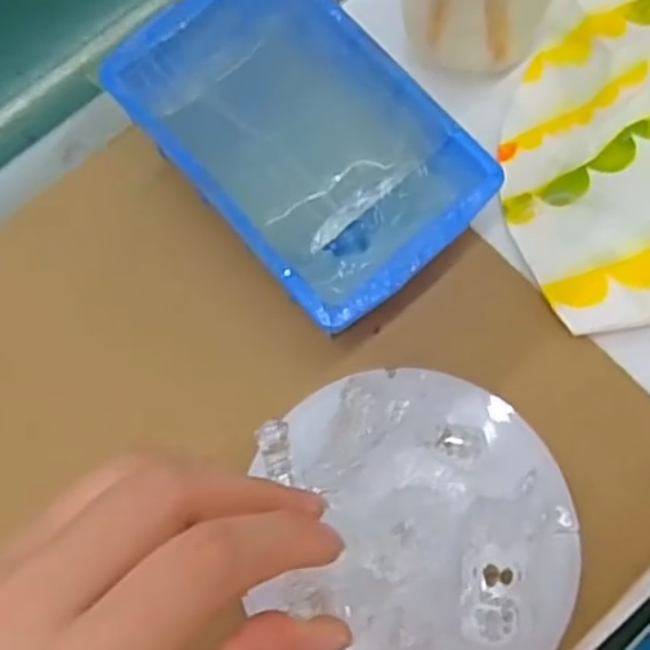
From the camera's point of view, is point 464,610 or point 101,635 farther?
point 464,610

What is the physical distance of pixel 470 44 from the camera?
357 millimetres

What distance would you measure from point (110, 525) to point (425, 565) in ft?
0.535

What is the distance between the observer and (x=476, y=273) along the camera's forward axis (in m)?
0.341

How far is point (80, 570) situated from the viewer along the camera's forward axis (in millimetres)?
160

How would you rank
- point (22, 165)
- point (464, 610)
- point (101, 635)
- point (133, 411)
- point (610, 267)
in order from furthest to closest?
1. point (133, 411)
2. point (22, 165)
3. point (610, 267)
4. point (464, 610)
5. point (101, 635)

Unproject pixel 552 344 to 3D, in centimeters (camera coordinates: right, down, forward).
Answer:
(9.7, 0.8, 33.1)

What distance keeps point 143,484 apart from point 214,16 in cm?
21.4

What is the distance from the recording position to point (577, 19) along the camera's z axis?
36.0cm

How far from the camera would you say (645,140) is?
1.128 ft

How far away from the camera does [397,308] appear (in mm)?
341

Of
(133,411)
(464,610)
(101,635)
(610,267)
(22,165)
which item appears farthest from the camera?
(133,411)

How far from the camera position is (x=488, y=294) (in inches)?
13.30

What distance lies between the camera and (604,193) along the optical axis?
1.130 ft

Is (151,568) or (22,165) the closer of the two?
(151,568)

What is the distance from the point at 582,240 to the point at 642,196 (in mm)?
33

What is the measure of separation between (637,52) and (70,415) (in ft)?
1.077

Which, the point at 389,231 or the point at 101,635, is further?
the point at 389,231

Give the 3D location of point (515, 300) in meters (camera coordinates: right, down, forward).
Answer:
(0.083, -0.011, 0.336)

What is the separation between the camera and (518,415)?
0.322 m

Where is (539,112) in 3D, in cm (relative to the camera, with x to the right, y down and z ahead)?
(10.0, -9.9, 35.4)

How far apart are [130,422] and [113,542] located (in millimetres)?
256

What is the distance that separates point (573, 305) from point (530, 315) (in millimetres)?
18
